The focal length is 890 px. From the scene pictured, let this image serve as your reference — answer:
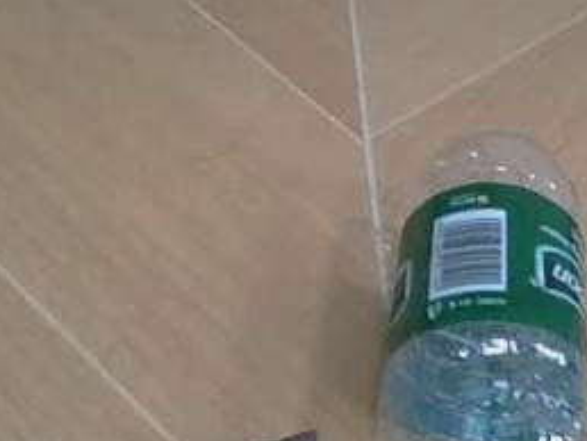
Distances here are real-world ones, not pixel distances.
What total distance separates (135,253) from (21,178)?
0.147ft

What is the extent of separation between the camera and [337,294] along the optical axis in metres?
0.297

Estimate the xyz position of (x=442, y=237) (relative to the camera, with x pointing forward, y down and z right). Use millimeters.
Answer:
(248, 5, 42)

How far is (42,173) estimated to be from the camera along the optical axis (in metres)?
0.302

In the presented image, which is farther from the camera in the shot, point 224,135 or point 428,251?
point 224,135

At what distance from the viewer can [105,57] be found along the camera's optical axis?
34.7 cm

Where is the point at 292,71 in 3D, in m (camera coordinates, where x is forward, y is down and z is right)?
(0.370, -0.061, 0.001)

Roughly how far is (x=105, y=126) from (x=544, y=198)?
0.156 metres

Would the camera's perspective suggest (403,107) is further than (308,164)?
Yes

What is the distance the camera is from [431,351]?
0.226 m

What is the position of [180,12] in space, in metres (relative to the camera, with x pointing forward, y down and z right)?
(0.378, -0.085, -0.045)

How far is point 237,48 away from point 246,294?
12.5 cm

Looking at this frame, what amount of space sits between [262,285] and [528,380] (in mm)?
104

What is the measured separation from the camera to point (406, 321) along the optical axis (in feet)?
0.782

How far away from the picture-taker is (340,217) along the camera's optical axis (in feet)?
1.054

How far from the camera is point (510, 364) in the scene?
21.9cm

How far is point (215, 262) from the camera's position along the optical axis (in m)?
0.294

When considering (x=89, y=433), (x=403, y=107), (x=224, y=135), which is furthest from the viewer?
(x=403, y=107)

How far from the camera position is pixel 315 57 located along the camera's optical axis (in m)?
0.380

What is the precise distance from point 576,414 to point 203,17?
0.235 metres

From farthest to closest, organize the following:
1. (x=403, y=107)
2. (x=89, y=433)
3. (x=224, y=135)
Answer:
1. (x=403, y=107)
2. (x=224, y=135)
3. (x=89, y=433)

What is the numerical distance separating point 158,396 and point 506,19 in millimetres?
279
